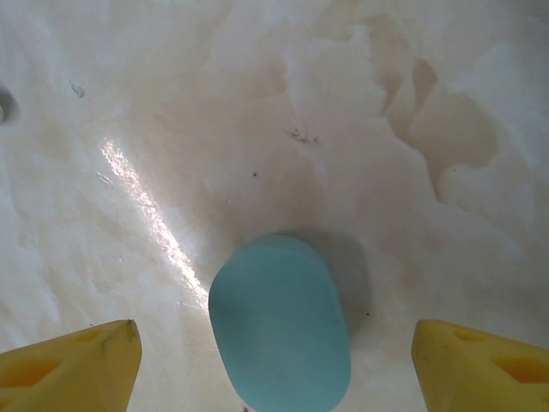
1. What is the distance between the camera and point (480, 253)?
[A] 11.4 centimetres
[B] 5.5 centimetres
[A] 11.4 centimetres
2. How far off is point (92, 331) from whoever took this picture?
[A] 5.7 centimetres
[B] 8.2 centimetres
[B] 8.2 centimetres
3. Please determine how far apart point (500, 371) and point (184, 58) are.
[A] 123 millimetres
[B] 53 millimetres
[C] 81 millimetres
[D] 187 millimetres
[A] 123 millimetres
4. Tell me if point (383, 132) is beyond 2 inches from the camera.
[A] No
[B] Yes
[B] Yes
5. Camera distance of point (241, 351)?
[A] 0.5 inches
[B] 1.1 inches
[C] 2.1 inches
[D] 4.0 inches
[D] 4.0 inches
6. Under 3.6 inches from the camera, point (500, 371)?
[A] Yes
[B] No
[A] Yes
